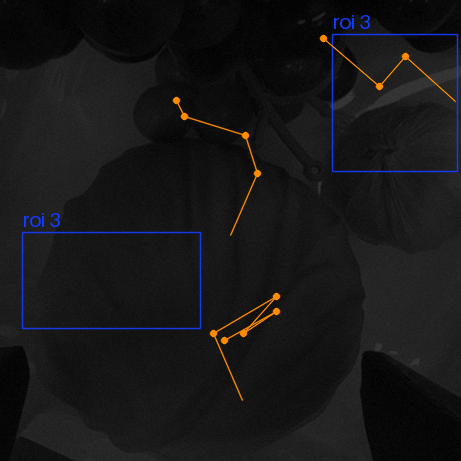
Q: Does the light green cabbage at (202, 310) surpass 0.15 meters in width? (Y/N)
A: N
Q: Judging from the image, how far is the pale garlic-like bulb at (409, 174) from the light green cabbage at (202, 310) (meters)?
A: 0.078 meters
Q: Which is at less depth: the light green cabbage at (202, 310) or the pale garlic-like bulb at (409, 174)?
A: The light green cabbage
